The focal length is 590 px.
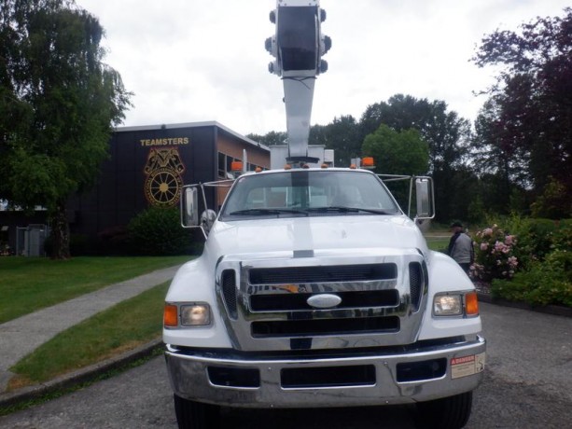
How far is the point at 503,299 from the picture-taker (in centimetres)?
1088

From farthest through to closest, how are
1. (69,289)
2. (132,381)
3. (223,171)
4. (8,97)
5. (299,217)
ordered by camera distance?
(223,171) → (8,97) → (69,289) → (132,381) → (299,217)

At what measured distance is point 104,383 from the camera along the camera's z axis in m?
6.20

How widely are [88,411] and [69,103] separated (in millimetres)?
18880

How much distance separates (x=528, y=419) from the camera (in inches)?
187

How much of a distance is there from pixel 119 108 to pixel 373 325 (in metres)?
25.6

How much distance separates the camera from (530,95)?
13.1m

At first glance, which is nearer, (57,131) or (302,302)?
(302,302)

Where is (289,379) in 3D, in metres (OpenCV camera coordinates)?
(0.02, 1.06, 3.78)

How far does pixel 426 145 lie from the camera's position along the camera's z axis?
7181cm

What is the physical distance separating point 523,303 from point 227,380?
26.1 feet

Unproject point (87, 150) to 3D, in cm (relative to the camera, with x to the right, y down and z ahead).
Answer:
(-766, -246, 2275)

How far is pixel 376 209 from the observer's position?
17.8 feet

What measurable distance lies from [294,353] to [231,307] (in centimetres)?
51

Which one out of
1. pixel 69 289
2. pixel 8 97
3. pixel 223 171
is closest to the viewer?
pixel 69 289

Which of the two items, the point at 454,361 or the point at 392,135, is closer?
the point at 454,361

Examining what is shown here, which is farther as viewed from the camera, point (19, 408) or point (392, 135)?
point (392, 135)

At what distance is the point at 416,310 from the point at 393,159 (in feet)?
216

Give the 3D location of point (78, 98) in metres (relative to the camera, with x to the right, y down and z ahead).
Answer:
(-7.99, -4.48, 22.75)

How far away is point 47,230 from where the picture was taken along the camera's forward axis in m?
34.4

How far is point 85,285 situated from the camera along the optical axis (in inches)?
541

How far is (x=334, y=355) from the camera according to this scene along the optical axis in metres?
3.85

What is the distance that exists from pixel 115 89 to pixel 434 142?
6051 cm
